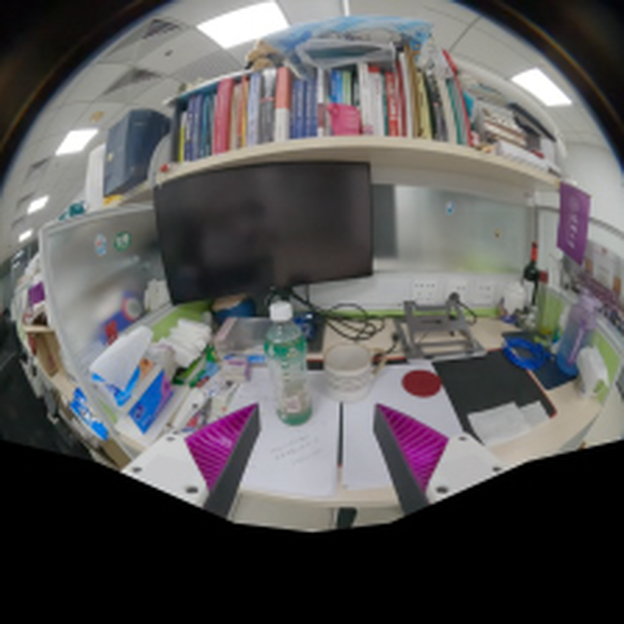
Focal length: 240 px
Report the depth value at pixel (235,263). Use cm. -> 58.1 centimetres
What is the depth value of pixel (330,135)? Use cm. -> 42.3 centimetres
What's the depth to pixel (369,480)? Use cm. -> 28.1 centimetres
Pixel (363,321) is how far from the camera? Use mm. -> 736 millimetres
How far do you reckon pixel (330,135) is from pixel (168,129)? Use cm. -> 45.9 centimetres
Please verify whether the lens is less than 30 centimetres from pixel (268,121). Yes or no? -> no
